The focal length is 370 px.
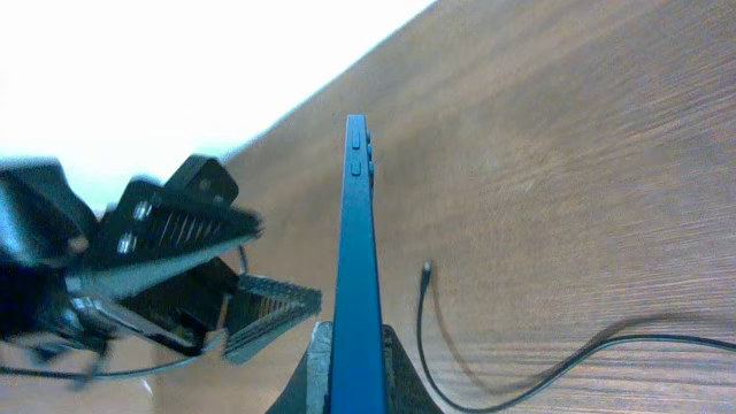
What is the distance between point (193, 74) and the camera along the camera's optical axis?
50.7 cm

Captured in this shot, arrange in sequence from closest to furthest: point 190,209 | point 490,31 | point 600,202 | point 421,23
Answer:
point 190,209 < point 600,202 < point 490,31 < point 421,23

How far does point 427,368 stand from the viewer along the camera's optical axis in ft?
1.27

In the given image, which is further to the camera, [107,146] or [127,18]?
[107,146]

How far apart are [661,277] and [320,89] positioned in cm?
47.5

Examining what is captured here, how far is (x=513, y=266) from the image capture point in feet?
1.11

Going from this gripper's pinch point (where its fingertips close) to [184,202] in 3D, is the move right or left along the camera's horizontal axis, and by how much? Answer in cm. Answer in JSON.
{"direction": "left", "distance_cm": 9.7}

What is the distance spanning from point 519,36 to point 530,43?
16 mm

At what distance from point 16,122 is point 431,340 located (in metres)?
0.68

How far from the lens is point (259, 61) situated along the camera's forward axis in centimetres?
50.1

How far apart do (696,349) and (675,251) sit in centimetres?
6.6

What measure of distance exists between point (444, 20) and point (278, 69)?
233mm

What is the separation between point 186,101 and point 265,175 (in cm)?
16.6

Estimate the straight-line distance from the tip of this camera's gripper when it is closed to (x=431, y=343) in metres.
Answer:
0.32

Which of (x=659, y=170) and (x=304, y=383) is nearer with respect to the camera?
(x=304, y=383)

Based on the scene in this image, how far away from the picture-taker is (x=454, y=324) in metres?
0.37

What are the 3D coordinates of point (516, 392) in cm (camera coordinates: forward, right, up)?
(32.3, 13.3, -16.3)

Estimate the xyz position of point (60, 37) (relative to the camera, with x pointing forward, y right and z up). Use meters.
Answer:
(0.422, -0.347, 0.192)

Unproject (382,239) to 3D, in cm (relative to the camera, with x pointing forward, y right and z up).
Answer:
(44.9, 2.1, -4.1)

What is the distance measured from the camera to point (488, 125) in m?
0.38

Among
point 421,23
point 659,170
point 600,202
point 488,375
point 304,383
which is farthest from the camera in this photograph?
point 421,23

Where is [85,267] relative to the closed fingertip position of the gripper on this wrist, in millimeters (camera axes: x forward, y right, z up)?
(82, -133, 5)

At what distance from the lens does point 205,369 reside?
70.8 centimetres

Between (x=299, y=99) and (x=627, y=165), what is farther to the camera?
(x=299, y=99)

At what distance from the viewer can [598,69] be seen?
1.023ft

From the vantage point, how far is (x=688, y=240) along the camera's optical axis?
0.26 meters

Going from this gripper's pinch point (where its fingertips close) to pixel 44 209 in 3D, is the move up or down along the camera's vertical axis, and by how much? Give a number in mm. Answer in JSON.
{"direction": "up", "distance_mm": 32}
